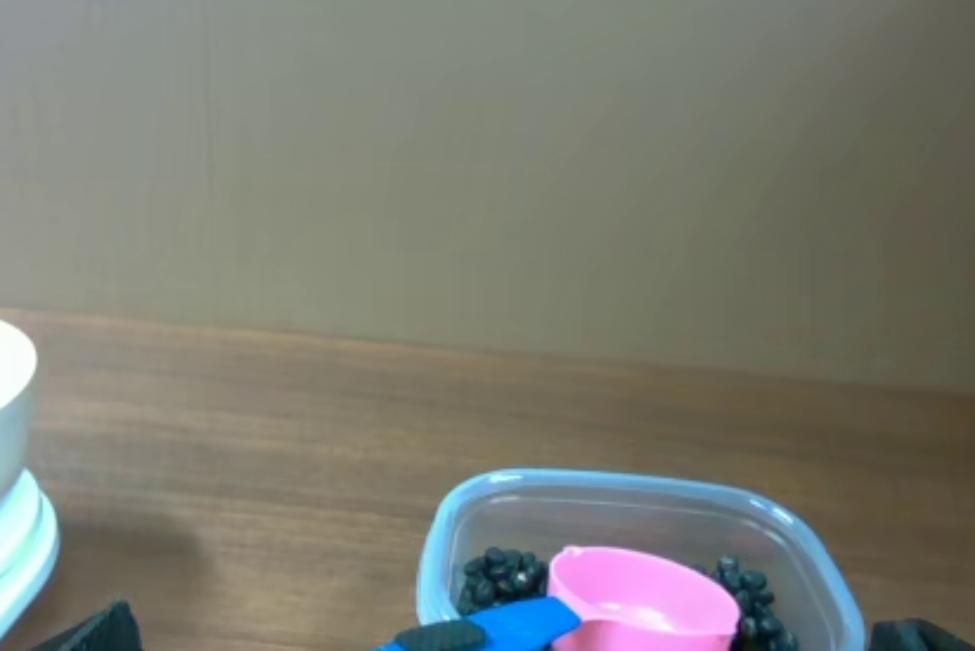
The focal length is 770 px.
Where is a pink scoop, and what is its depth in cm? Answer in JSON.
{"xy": [599, 574], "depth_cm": 32.4}
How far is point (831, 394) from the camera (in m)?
0.631
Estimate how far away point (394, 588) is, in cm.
37.2
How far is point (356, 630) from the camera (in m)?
0.345
